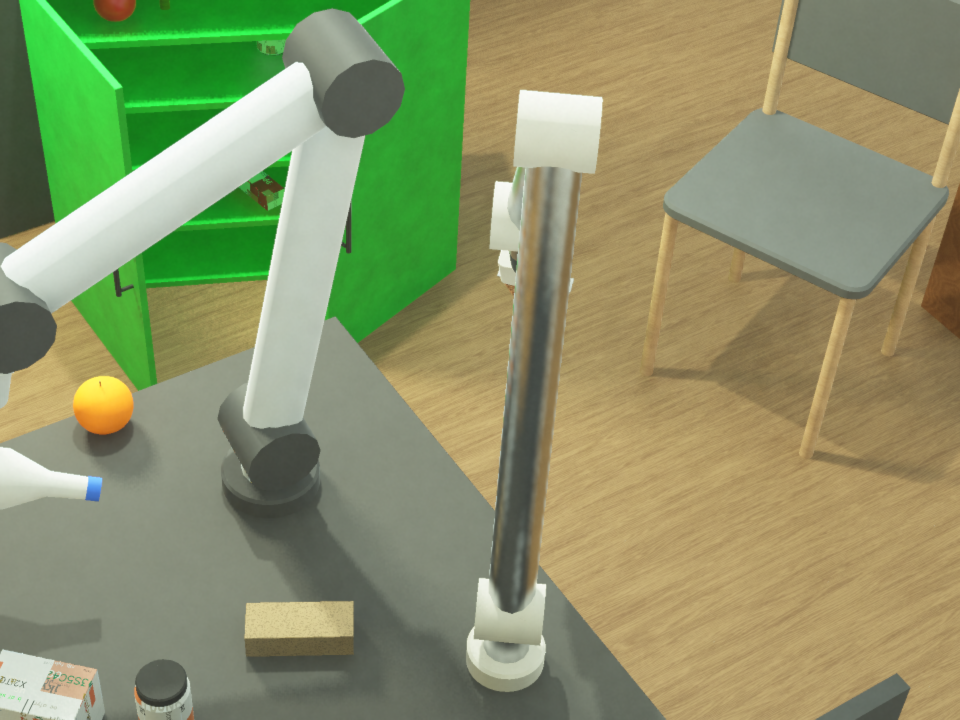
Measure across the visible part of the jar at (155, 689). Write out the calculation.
Real span ≈ 6.5 cm
Opposite edges: (134, 689), (190, 689)
Span in pixels = 190 - 134 = 56 px
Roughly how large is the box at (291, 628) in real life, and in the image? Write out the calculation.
Real span ≈ 13.6 cm
Opposite edges: (245, 629), (353, 627)
Span in pixels = √((353 - 245)² + (629 - 627)²) = 108 px
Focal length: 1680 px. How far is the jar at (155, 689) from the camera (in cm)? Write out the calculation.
Depth = focal length · real span / span in pixels = 1680 · 6.5 / 56 = 195.0 cm
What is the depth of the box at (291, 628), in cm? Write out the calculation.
Depth = focal length · real span / span in pixels = 1680 · 13.6 / 108 = 211.6 cm
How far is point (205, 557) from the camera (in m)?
2.25
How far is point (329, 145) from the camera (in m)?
1.95
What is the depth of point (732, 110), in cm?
424.2
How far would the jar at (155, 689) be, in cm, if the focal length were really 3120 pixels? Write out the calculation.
Depth = focal length · real span / span in pixels = 3120 · 6.5 / 56 = 362.1 cm
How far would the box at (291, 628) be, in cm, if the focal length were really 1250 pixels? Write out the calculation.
Depth = focal length · real span / span in pixels = 1250 · 13.6 / 108 = 157.4 cm
